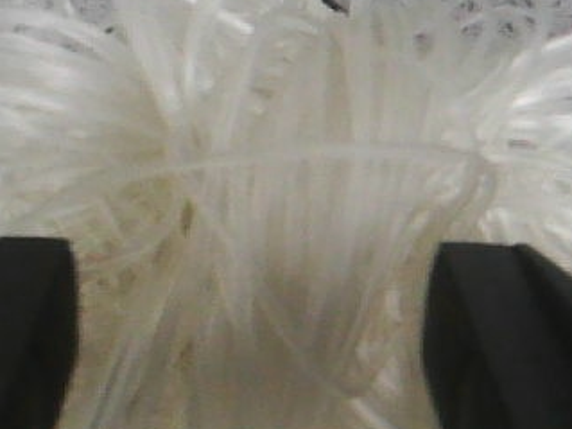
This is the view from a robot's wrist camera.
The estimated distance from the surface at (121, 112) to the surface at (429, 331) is 2.6 inches.
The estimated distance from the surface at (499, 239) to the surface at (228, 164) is 1.8 inches.
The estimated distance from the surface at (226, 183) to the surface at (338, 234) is 0.7 inches.
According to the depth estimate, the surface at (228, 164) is 5.2 inches from the camera.
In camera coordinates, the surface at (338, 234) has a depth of 5.2 inches.
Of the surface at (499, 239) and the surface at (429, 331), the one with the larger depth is the surface at (499, 239).
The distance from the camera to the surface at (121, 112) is 5.9 inches.
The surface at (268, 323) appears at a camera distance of 5.2 inches.
